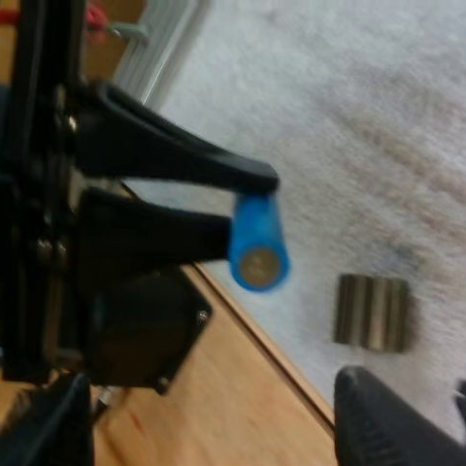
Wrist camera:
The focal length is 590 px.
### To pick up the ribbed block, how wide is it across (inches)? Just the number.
1.7

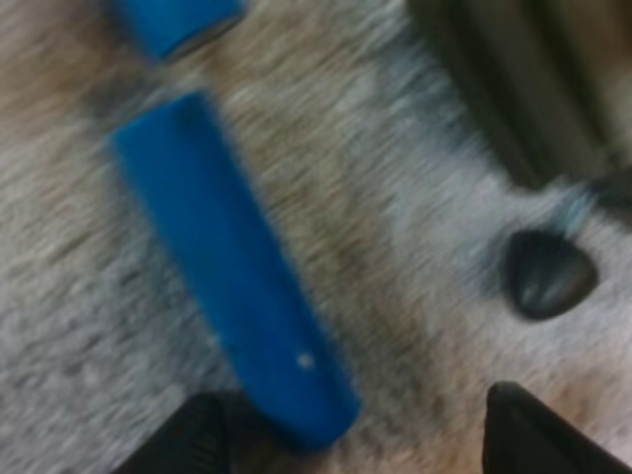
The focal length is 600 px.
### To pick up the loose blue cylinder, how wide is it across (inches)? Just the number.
0.7

